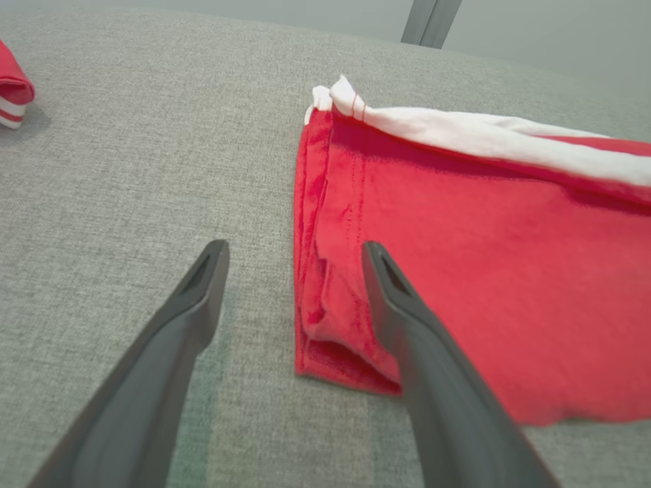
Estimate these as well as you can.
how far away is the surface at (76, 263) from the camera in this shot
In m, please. 0.109 meters
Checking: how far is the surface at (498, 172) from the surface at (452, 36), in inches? 20.9 inches
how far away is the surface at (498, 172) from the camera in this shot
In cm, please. 15.6 centimeters
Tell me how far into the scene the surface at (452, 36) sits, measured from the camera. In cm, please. 56.1 centimeters
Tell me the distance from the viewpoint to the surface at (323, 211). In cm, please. 13.5 centimeters
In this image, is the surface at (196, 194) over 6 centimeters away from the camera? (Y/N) Y
